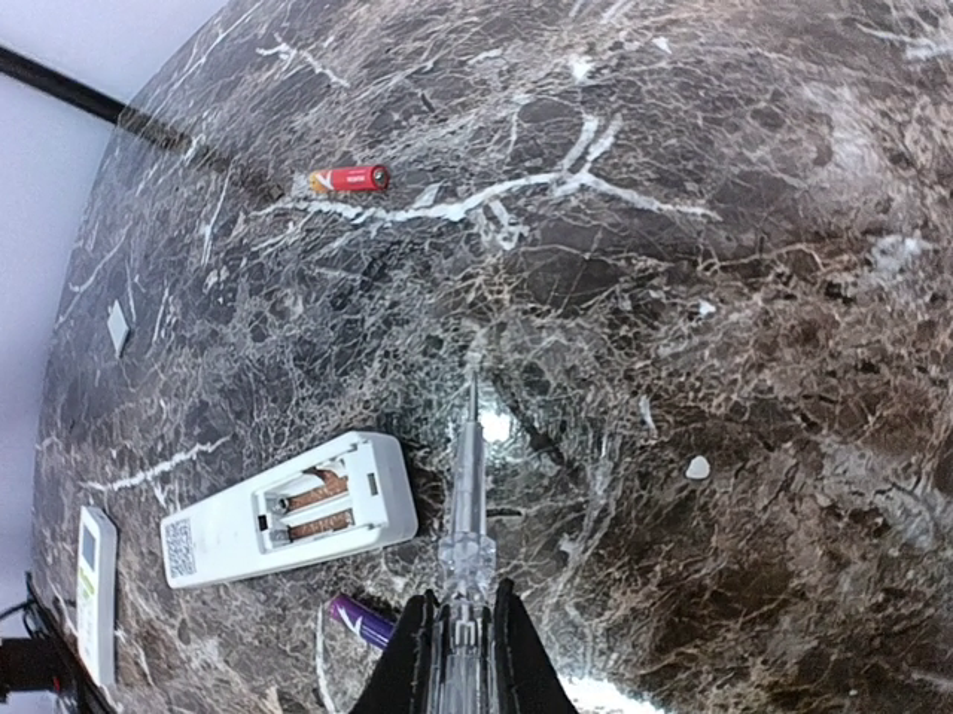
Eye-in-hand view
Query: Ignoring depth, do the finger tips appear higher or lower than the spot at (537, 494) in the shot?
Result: The finger tips are lower in the shot.
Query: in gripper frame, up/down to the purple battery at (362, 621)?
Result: Relative to where the jaws point in the wrist view, the purple battery at (362, 621) is 5.4 cm down.
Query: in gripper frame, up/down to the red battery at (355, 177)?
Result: Relative to where the jaws point in the wrist view, the red battery at (355, 177) is 6.9 cm up.
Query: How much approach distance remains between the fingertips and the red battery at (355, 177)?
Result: Measured along the approach axis, the fingertips are short of the red battery at (355, 177) by 14.6 cm.
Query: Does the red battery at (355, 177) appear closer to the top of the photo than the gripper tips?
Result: Yes.
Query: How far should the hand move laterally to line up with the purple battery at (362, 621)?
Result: The horizontal offset in the image from the tool tip to the purple battery at (362, 621) is 3.3 cm left.
